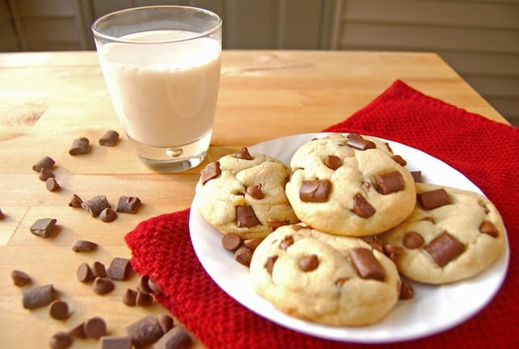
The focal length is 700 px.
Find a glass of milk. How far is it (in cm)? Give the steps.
Pixel: (163, 80)
Edges: (148, 7), (179, 170)
Span in pixels = √((179 − 148)² + (170 − 7)²) = 166 px
Real span ≈ 11.7 cm
Depth = focal length × real span ÷ span in pixels = 700 × 11.7 ÷ 166 = 49.3 cm
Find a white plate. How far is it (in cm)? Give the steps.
Pixel: (404, 313)
Edges: (191, 240), (499, 286)
Span in pixels = √((499 − 191)² + (286 − 240)²) = 311 px
Real span ≈ 16.5 cm
Depth = focal length × real span ÷ span in pixels = 700 × 16.5 ÷ 311 = 37.1 cm
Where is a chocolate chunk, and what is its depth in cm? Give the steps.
Pixel: (444, 248)
Edges: (427, 251), (464, 245)
Span in pixels = √((464 − 427)² + (251 − 245)²) = 37 px
Real span ≈ 2.1 cm
Depth = focal length × real span ÷ span in pixels = 700 × 2.1 ÷ 37 = 39.7 cm
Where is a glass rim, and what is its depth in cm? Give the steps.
Pixel: (165, 40)
Edges: (91, 27), (220, 23)
Span in pixels = √((220 − 91)² + (27 − 23)²) = 129 px
Real span ≈ 8.8 cm
Depth = focal length × real span ÷ span in pixels = 700 × 8.8 ÷ 129 = 47.8 cm
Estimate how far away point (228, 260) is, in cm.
39.6
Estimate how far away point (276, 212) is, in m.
0.422
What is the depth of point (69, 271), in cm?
42.3
